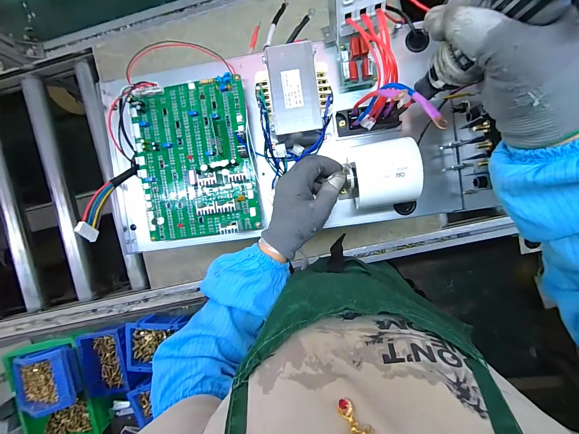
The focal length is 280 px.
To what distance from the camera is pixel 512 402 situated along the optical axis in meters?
0.191

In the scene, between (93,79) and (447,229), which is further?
(93,79)

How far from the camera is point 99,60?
668 millimetres

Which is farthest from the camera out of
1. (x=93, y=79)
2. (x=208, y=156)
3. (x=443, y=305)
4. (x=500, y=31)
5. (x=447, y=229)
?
(x=443, y=305)

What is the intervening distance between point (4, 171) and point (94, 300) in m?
0.405

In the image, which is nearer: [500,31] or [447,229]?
[500,31]

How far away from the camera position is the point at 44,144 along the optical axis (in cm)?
69.8

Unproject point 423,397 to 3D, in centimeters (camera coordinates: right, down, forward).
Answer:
(9.2, 12.4, 19.3)

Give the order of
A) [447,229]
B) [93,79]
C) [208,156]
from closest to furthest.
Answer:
[208,156] < [447,229] < [93,79]

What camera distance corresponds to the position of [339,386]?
20.6 centimetres

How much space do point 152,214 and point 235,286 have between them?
0.171 metres

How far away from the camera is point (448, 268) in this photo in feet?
4.309

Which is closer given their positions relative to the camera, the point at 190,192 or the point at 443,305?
the point at 190,192

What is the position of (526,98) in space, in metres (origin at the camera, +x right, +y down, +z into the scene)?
(0.156, -0.079, 0.186)

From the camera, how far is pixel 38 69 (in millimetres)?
699

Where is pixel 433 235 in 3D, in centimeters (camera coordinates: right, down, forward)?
(32.3, 4.1, 63.3)

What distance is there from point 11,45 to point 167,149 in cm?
59.6

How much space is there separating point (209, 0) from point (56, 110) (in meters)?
1.139

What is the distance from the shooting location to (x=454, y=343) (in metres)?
0.231

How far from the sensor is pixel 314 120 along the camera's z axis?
0.316 meters

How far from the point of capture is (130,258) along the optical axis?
688 mm

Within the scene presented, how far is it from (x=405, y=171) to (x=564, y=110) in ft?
0.449

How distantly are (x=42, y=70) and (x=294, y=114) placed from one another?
2.557 ft
